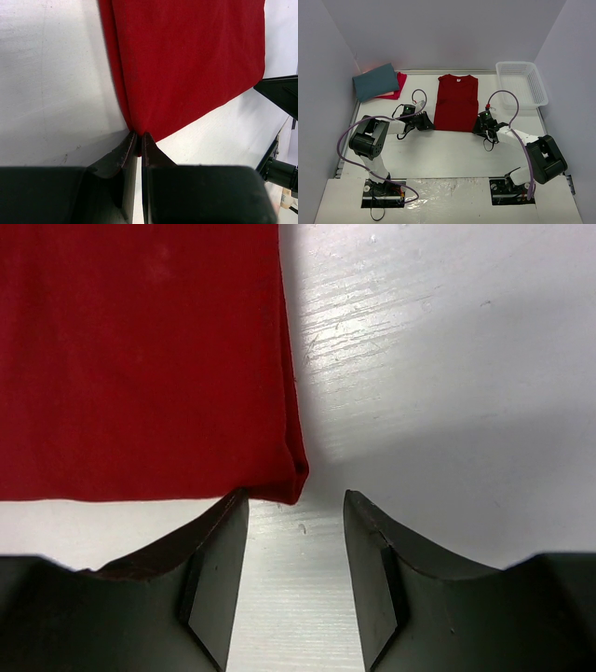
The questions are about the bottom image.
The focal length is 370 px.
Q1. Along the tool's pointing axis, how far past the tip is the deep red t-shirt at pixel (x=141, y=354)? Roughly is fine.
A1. About 0.05 m, forward only.

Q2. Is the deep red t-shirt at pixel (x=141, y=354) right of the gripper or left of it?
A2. Looks like left.

